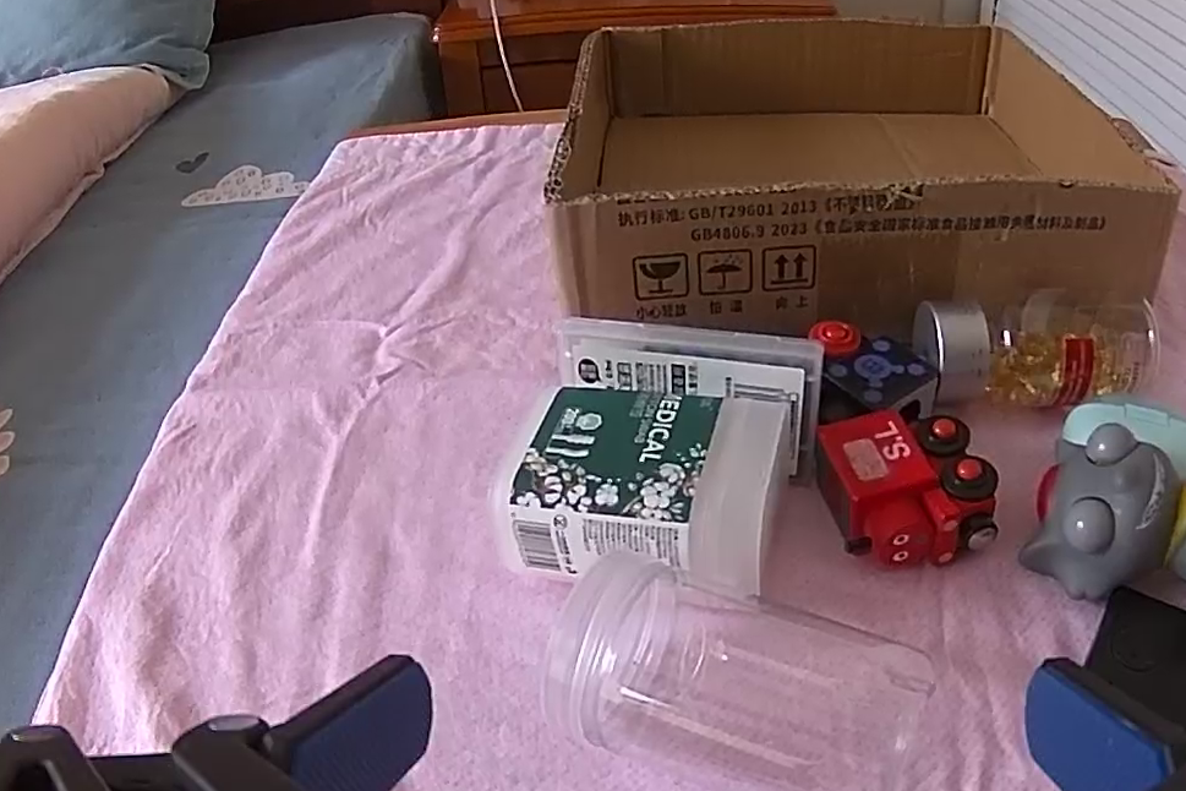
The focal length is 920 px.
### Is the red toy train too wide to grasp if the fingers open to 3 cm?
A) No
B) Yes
B

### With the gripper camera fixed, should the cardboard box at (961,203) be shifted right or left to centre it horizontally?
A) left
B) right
A

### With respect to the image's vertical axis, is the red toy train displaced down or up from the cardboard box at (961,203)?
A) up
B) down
B

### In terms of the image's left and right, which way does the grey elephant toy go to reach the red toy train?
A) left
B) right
A

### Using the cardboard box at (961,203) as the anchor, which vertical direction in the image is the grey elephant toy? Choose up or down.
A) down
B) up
A

